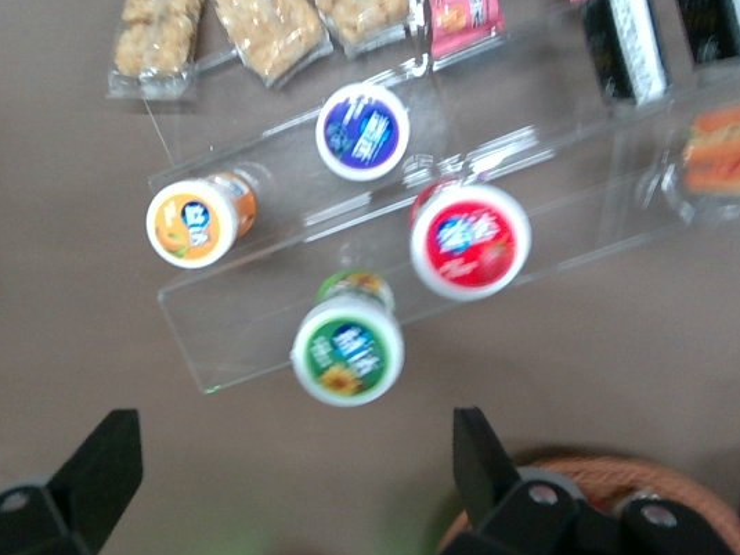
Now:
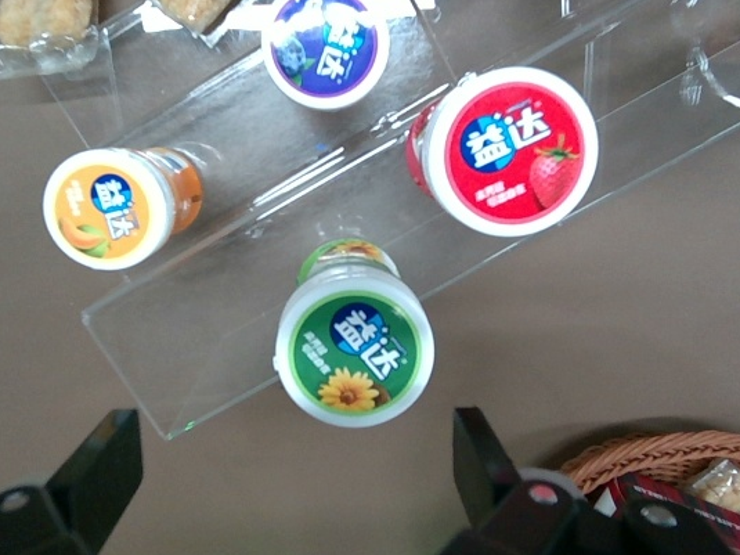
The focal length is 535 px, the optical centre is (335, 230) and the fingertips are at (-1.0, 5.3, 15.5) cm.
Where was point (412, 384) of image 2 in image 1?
[381, 382]
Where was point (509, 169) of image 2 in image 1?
[465, 255]
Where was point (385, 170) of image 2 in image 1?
[394, 224]
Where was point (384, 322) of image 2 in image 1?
[371, 337]
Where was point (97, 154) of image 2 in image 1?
[188, 185]
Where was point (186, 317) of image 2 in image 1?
[231, 304]
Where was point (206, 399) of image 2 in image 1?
[238, 368]
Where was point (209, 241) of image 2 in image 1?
[258, 255]
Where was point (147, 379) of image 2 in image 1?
[197, 348]
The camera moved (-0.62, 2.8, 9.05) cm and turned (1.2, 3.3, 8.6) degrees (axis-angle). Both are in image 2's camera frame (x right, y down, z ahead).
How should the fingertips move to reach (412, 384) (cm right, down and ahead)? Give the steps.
In image 1: (381, 382)
Lens distortion: small
Corrected for the turn = (381, 382) rotated by (-1.2, -3.3, -8.6) degrees = (373, 387)
Parallax in x = 373 - 412 = -39 px
Pixels from centre = 373 - 335 = 38 px
Depth = (focal length * move right - pixels from centre * move ahead) / parallax = (535 * (-0.62) - 38 * 9.05) / (-39) = (-331.7 - 343.9) / (-39) = -675.6 / (-39) = 17.3 cm
Right of the camera = (x - centre x) * depth / focal length = (412 - 335) * 17.3 / 535 = 2.5 cm
Down from the camera = (y - centre y) * depth / focal length = (384 - 230) * 17.3 / 535 = 5.0 cm
Offset = (right, down, depth) - fingertips = (2.5, 5.0, 17.3) - (-1.0, 5.3, 15.5) = (3.5, -0.3, 1.8) cm
Between the fingers? no
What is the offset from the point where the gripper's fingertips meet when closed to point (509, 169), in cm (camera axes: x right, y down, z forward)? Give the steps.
In image 1: (465, 255)
Lens distortion: small
Corrected for the turn = (465, 255) rotated by (-1.2, -3.3, -8.6) degrees = (436, 249)
Parallax in y = 249 - 169 = 80 px
Pixels from centre = 249 - 230 = 19 px
Depth = (focal length * move down - pixels from centre * move ahead) / parallax = (535 * 2.8 - 19 * 9.05) / 80 = (1498 - 171.95) / 80 = 1326.05 / 80 = 16.6 cm
Right of the camera = (x - centre x) * depth / focal length = (509 - 335) * 16.6 / 535 = 5.4 cm
Down from the camera = (y - centre y) * depth / focal length = (169 - 230) * 16.6 / 535 = -1.9 cm
Offset = (right, down, depth) - fingertips = (5.4, -1.9, 16.6) - (-1.0, 5.3, 15.5) = (6.4, -7.2, 1.1) cm
Between the fingers? no
